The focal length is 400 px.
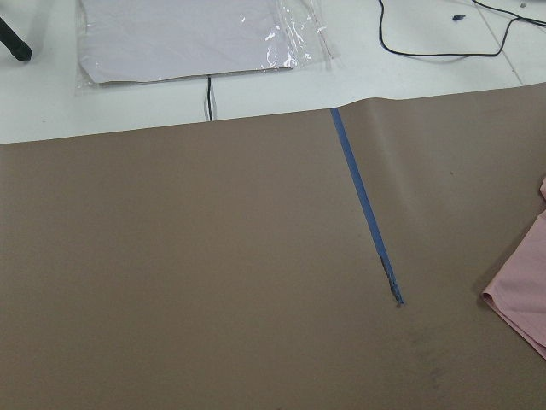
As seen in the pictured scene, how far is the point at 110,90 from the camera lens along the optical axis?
1.979 ft

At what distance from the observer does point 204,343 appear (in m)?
0.376

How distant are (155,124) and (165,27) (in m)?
0.195

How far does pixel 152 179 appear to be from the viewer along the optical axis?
44.0 centimetres

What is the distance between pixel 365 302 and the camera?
0.408 metres

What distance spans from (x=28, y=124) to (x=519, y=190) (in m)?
0.664

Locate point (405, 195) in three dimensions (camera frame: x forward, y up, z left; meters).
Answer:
(0.466, 0.014, -0.155)

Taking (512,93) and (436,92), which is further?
(436,92)

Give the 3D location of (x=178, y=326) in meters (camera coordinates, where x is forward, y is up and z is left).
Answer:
(0.380, -0.114, 0.091)

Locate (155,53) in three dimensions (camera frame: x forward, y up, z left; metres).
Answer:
(0.642, 0.249, 0.190)

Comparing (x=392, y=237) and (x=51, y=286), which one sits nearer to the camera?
(x=51, y=286)

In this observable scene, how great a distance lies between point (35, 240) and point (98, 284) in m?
0.081

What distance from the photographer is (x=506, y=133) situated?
52.1 cm

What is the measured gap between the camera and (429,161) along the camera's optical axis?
48.9 cm

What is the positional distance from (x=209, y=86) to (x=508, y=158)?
43.9 centimetres

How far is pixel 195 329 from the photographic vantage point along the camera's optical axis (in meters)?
0.381

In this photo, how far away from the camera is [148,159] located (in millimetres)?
450

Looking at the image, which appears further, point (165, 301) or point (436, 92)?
point (436, 92)

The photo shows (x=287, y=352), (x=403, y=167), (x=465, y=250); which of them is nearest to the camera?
(x=287, y=352)

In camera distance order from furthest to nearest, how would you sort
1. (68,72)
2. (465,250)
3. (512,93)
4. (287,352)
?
(68,72)
(512,93)
(465,250)
(287,352)

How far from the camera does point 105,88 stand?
60.5cm

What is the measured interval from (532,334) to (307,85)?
0.462 meters

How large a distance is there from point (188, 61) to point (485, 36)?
557 millimetres
